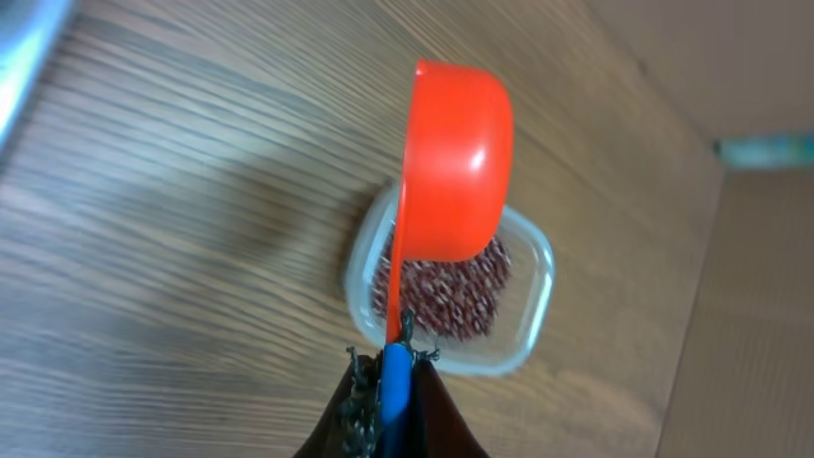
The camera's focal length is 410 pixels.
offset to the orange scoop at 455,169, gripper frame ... Right: 1.3 cm, up: 4.1 cm, forward: 3.1 cm.
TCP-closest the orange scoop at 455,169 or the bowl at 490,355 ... The orange scoop.
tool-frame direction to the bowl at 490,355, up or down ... Down.
